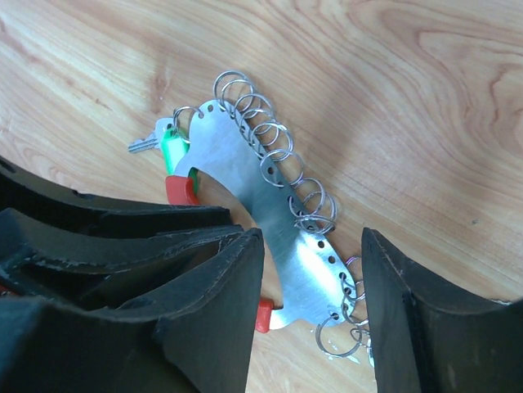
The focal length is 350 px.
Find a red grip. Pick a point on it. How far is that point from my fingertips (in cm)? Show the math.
Where the fingertips would meet: at (298, 237), depth ~ 14.9 cm
Red grip: at (177, 183), depth ~ 22.6 cm
Ahead = object depth - fingertip depth = 22.6 - 14.9 = 7.7 cm
Right of the fingertips ~ -8.1 cm
Down from the fingertips ~ -2.5 cm
Distance = sqrt(ahead**2 + right**2 + down**2) = sqrt(7.7**2 + (-8.1)**2 + (-2.5)**2) = 11.5 cm
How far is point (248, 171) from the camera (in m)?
0.206
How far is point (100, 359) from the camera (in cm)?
4.4
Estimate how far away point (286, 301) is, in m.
0.206
